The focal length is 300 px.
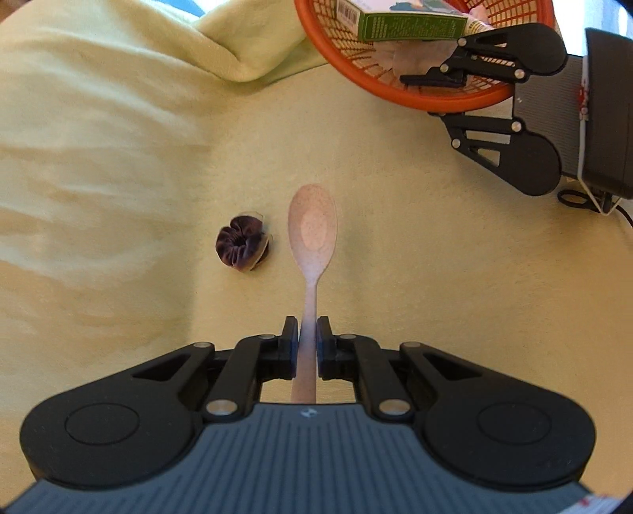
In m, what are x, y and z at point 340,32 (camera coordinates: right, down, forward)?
(0.023, -0.202, 0.205)

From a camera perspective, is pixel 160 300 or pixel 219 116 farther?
pixel 219 116

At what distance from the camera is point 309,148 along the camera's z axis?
327mm

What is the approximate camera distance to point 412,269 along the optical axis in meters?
0.23

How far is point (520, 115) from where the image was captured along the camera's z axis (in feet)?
0.48

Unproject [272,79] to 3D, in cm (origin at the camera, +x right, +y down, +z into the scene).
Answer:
(-7.0, -30.1, 42.6)

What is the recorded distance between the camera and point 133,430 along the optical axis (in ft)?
0.16

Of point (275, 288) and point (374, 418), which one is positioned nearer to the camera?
point (374, 418)

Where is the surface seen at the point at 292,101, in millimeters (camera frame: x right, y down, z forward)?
(-31, -226, 378)

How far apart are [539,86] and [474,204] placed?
11.4 centimetres

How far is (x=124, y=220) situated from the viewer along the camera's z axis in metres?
0.29

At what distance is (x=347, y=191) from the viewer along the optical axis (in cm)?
28.2

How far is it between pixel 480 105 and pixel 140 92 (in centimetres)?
40.3

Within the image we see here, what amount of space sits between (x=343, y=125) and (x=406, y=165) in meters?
0.10

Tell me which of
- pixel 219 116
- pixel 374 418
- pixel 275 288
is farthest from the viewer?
pixel 219 116

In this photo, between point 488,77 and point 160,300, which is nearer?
point 488,77

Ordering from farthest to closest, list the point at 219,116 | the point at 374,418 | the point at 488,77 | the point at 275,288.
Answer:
the point at 219,116
the point at 275,288
the point at 488,77
the point at 374,418

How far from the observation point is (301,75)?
15.54 inches

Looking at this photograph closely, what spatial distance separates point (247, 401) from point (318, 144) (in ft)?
1.01

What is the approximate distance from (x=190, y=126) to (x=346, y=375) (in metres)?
0.43

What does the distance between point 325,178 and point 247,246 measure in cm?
10.6

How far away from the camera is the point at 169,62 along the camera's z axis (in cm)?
32.8

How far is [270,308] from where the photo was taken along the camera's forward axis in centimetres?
28.2
